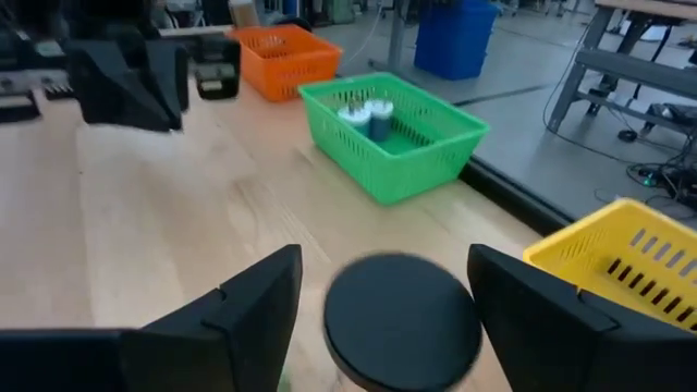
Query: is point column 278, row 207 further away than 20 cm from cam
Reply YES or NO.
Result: YES
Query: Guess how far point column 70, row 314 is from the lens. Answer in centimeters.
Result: 20.7 cm
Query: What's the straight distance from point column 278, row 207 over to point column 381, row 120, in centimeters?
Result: 14.9 cm
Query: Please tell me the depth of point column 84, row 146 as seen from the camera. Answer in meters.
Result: 0.358 m
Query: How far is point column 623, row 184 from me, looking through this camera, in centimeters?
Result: 209.3 cm
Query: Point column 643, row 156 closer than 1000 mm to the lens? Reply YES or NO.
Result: NO
